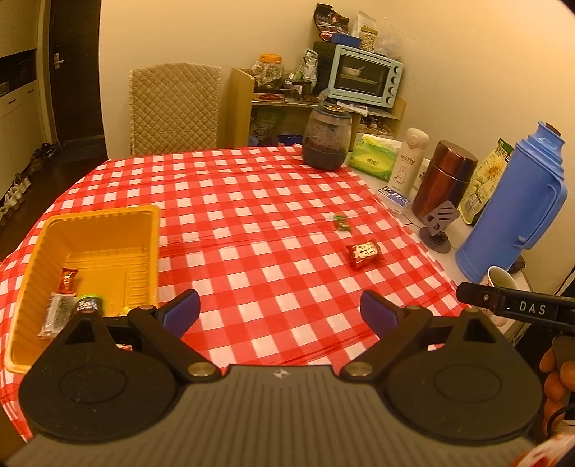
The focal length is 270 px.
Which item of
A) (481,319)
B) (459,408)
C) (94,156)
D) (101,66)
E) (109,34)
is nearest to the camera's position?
(459,408)

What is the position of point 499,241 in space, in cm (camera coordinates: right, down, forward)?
(43.1, 3.0, 39.4)

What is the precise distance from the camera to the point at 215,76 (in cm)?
109.6

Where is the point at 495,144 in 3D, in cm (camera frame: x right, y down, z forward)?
(93.5, -35.4, 84.2)

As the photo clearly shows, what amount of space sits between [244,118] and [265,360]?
1110mm

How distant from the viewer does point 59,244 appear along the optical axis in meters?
0.339

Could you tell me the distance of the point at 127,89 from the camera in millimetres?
1127

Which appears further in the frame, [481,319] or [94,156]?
[94,156]

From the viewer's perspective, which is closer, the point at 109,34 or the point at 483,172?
the point at 483,172

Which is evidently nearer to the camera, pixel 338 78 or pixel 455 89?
pixel 455 89

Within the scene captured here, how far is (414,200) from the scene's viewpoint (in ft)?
2.065

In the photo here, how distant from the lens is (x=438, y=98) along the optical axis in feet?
3.568

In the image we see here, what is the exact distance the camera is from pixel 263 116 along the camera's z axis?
1481 mm

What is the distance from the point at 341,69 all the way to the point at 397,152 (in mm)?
754

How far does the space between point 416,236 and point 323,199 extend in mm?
229

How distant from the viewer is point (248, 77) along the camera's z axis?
1.021 m

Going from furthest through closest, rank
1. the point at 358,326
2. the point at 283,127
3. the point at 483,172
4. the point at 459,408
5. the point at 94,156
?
the point at 94,156 → the point at 283,127 → the point at 483,172 → the point at 358,326 → the point at 459,408

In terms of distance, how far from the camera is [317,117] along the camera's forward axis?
0.656 metres

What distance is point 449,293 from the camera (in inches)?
16.62

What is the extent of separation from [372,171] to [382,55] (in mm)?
968

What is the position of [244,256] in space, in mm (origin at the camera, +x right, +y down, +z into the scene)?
(-58, 48, 434)

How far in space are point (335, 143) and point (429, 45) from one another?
3.405 ft

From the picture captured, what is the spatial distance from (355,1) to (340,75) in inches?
24.91
